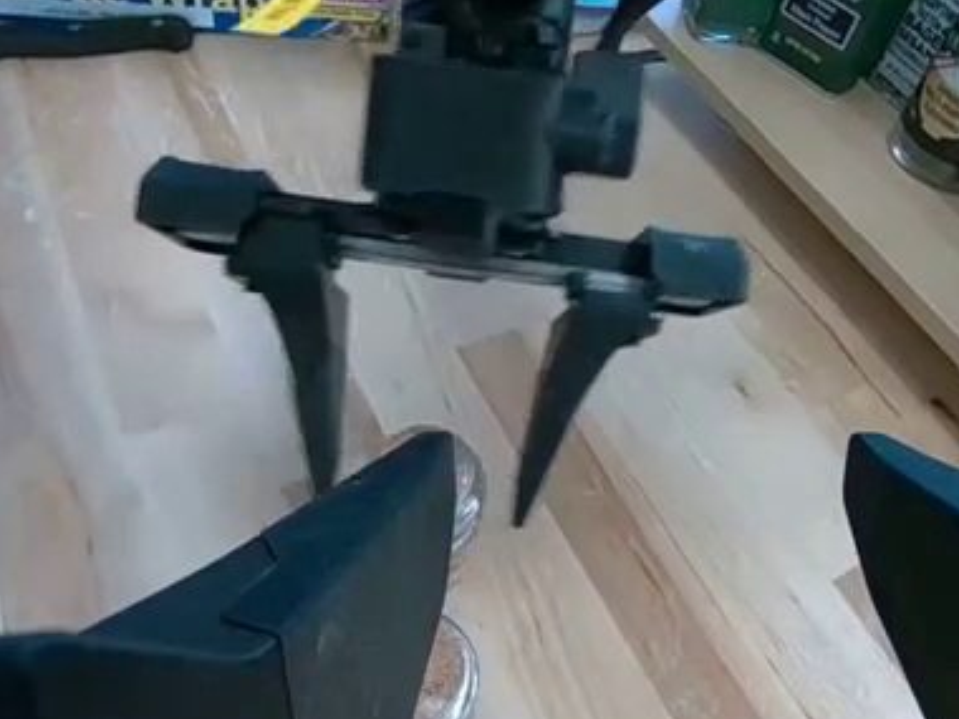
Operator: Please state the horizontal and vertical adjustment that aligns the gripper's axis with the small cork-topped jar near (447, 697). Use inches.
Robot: left 2.0 in, down 5.5 in
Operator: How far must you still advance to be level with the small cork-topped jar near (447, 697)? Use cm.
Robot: approx. 10.1 cm
